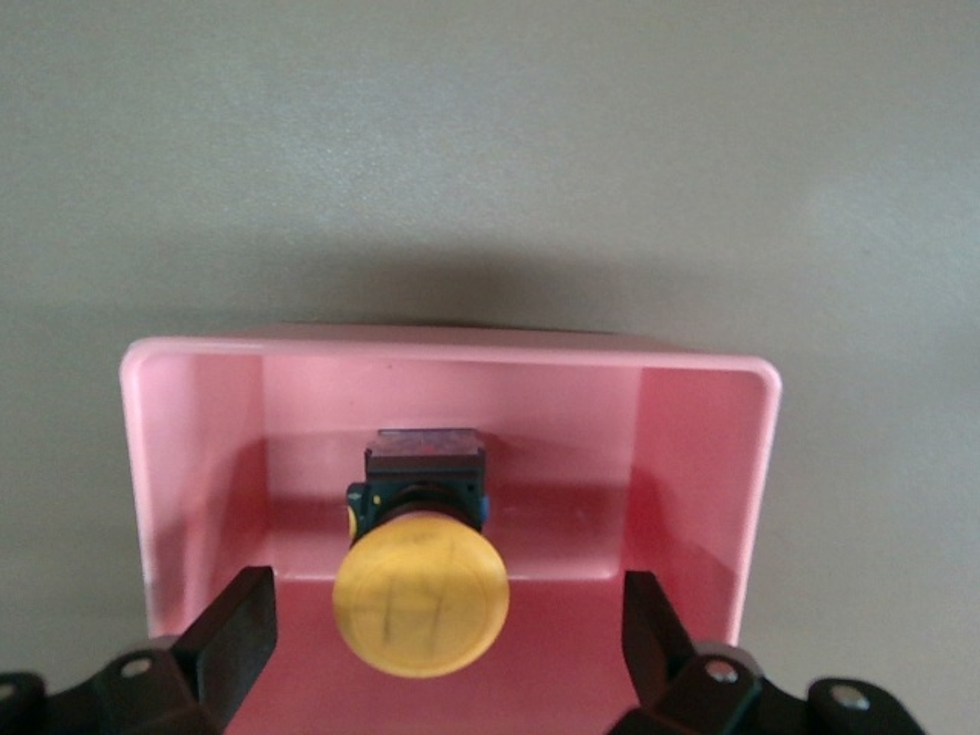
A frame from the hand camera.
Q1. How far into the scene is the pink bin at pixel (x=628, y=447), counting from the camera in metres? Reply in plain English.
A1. Around 0.210 m.

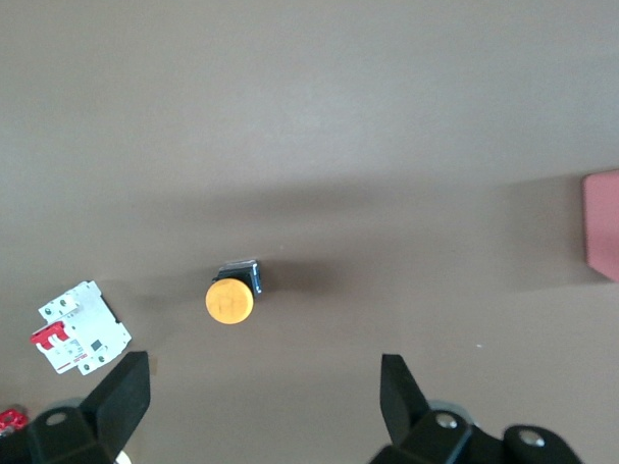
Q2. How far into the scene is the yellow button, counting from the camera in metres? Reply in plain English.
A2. Around 0.324 m.

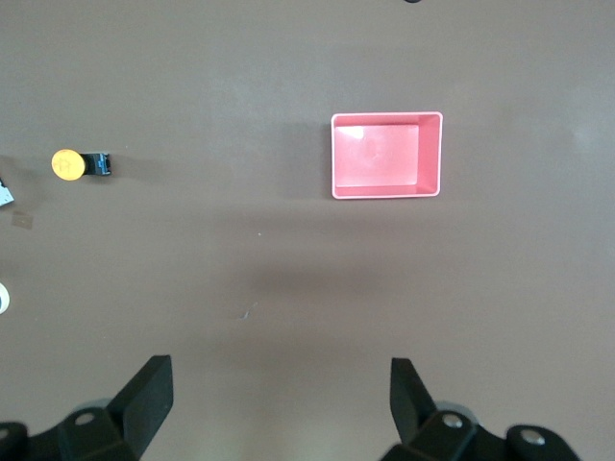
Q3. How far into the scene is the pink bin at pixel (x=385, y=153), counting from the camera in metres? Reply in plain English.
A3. Around 0.549 m.

